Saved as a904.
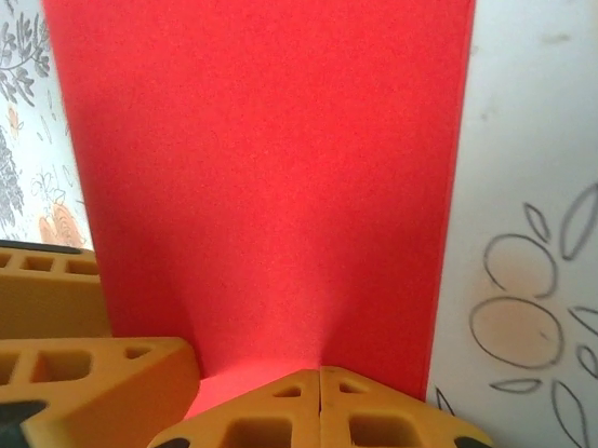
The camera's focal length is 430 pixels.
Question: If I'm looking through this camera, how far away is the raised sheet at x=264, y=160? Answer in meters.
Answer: 0.082

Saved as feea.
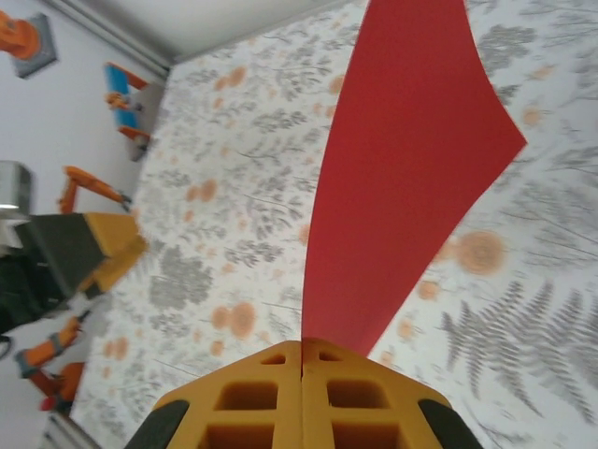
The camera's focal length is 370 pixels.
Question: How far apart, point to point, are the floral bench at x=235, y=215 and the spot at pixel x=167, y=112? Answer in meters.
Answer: 0.342

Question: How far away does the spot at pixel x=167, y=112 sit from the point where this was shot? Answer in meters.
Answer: 0.737

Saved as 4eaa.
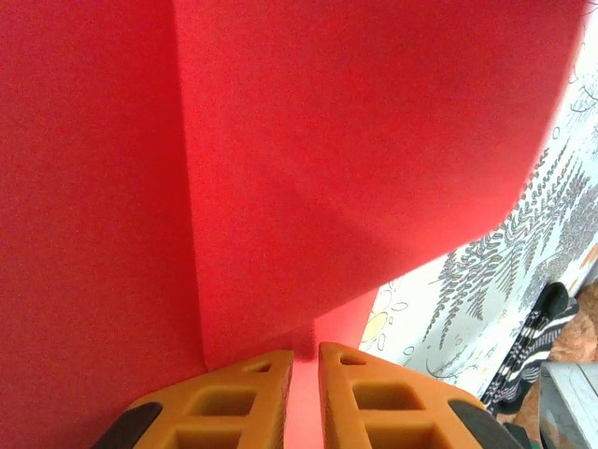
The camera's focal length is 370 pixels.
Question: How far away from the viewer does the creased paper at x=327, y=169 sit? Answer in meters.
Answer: 0.074

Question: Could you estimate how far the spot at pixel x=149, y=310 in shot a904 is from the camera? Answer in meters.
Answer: 0.109

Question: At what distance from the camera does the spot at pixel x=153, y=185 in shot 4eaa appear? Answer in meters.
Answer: 0.052

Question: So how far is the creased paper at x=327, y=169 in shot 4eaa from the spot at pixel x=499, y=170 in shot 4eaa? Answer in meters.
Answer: 0.084

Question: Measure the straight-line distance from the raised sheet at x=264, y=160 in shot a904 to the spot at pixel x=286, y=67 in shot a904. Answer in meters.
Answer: 0.018

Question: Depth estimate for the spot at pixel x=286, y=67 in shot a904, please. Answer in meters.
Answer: 0.073

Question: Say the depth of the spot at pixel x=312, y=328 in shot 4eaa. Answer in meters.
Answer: 0.095

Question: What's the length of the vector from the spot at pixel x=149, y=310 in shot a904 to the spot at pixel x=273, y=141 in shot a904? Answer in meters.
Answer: 0.058

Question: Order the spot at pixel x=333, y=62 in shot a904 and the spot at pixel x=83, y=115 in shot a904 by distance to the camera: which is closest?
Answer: spot at pixel x=333, y=62 in shot a904

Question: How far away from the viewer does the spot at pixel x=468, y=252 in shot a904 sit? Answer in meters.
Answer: 0.061

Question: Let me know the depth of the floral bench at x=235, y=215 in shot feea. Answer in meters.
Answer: 0.532

